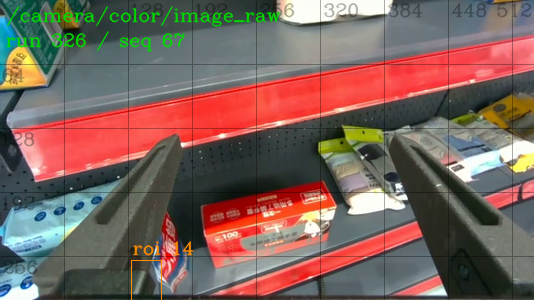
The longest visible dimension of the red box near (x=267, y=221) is 0.24 meters.
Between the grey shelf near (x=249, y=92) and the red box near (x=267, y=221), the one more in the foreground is the grey shelf.
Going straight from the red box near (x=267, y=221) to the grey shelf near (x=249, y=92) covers 0.30 meters.
